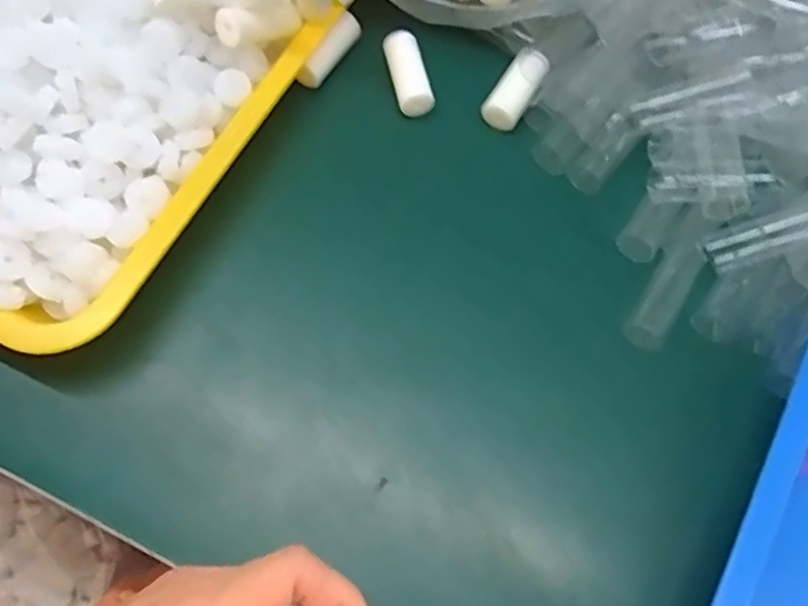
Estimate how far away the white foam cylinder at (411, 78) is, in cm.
39.9
